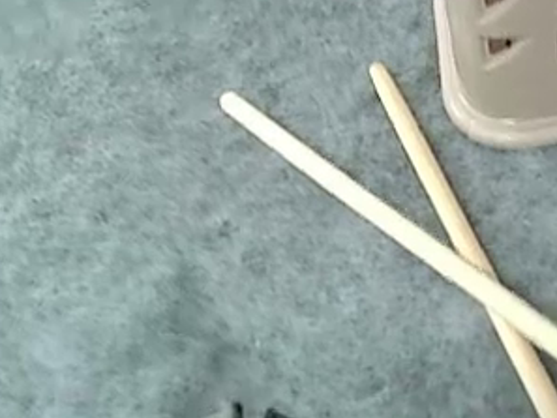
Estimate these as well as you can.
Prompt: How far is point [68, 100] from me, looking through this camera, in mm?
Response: Maybe 254mm.

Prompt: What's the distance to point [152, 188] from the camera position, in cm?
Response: The camera is 22.8cm from point [152, 188].

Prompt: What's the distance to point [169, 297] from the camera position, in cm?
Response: It's 20.8cm away.

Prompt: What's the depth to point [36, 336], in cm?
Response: Approximately 21.4cm.

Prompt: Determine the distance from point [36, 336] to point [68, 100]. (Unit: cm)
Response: I'd say 7.5cm.

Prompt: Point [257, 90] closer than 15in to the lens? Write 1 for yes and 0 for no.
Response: 1

